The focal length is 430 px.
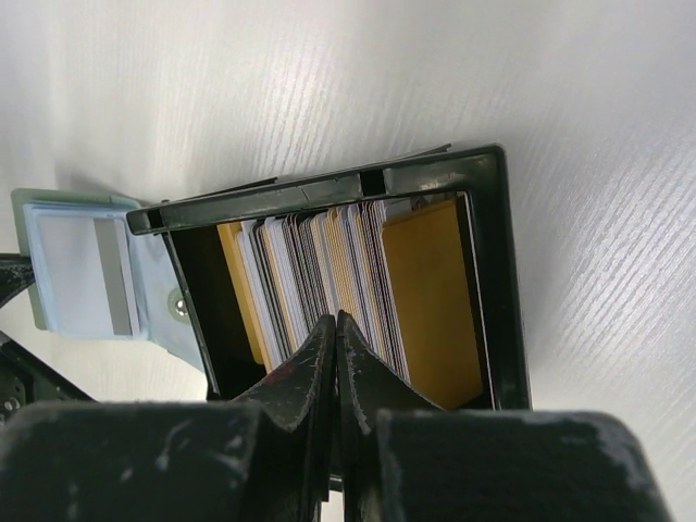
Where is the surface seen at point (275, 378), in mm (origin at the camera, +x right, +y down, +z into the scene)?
(-15, 24, 89)

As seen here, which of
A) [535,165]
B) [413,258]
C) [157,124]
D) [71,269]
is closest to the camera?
[413,258]

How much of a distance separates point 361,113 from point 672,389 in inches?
6.99

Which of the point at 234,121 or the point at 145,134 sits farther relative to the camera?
the point at 145,134

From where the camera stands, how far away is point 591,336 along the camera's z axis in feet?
0.597

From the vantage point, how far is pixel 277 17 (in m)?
0.196

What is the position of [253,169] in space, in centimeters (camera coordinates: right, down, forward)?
(-5.0, -5.1, 22.8)

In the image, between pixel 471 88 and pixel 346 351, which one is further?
pixel 471 88

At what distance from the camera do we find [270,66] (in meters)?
0.206

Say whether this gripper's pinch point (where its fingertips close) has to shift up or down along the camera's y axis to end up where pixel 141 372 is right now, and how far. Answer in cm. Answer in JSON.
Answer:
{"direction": "down", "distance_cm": 6.4}

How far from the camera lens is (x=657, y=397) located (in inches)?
7.02

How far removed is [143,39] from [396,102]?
0.496 feet

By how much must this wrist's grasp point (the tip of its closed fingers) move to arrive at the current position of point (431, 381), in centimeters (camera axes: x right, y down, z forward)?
(3.5, 2.4, 1.3)

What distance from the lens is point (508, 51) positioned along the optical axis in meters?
0.163

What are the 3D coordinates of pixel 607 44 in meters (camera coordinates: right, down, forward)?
(0.092, -0.078, 0.149)

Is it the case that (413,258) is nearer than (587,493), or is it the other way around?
(587,493)

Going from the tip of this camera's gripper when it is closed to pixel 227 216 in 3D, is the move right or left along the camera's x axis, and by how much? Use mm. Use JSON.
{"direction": "left", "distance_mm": 38}

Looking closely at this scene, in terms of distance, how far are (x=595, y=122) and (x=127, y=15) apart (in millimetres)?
241

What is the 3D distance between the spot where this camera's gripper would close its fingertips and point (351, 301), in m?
0.013

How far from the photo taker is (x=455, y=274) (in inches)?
6.05

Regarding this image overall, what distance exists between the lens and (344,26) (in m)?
0.185

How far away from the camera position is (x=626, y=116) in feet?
0.503

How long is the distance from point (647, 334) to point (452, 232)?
0.097 metres

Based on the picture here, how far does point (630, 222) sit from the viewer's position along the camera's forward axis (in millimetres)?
163

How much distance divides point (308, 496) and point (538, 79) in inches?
6.48

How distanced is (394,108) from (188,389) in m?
0.245

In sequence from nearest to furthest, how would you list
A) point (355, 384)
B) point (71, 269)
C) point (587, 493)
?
point (587, 493) → point (355, 384) → point (71, 269)
